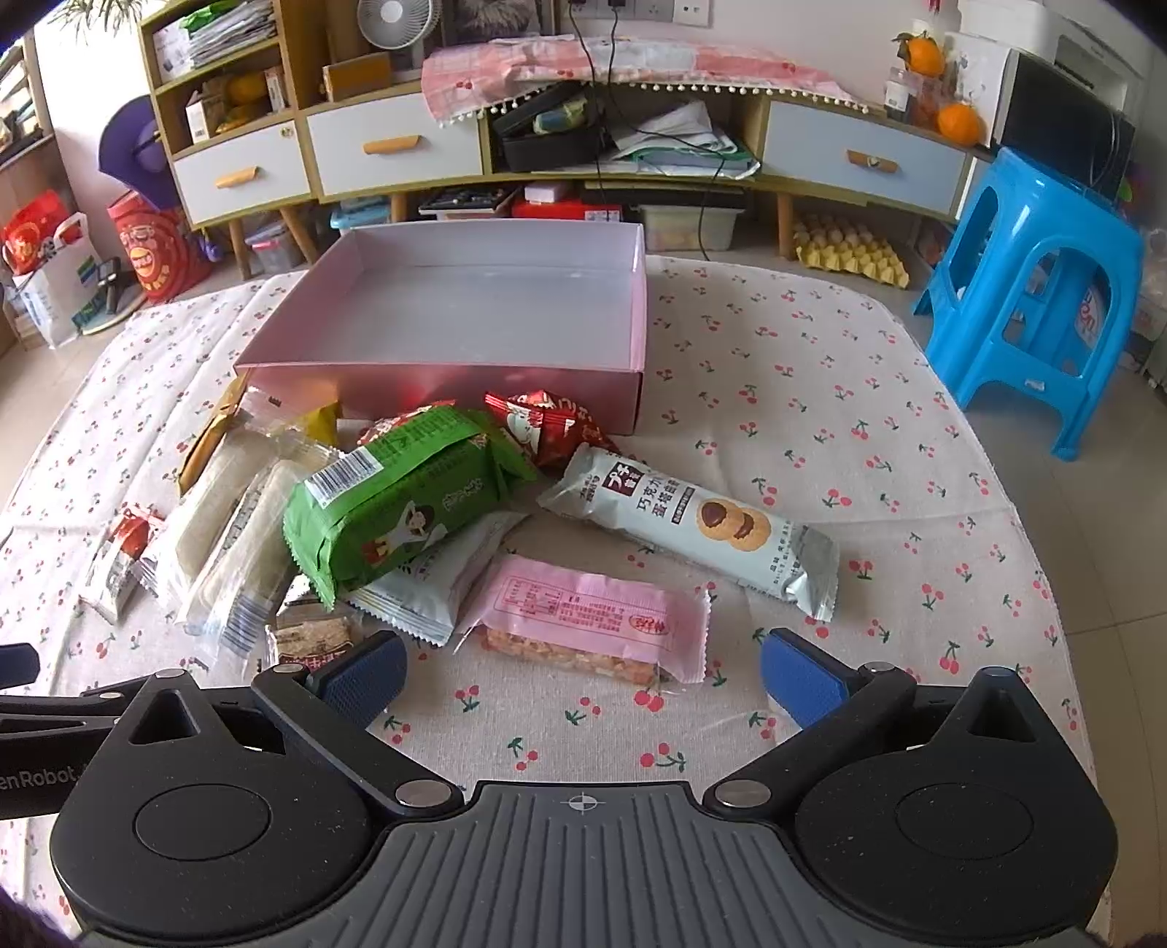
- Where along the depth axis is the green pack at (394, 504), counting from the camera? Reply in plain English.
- Somewhere near 20.9 centimeters.
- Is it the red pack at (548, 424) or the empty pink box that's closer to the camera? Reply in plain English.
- The nearer one is the red pack.
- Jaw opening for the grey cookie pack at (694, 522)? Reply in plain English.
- 3.4 centimeters or so.
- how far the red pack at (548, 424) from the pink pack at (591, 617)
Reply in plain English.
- I'd say 9.6 centimeters.
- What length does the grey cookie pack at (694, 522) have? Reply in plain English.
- I'd guess 13.8 centimeters.
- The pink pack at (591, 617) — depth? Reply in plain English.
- It's 20.9 centimeters away.
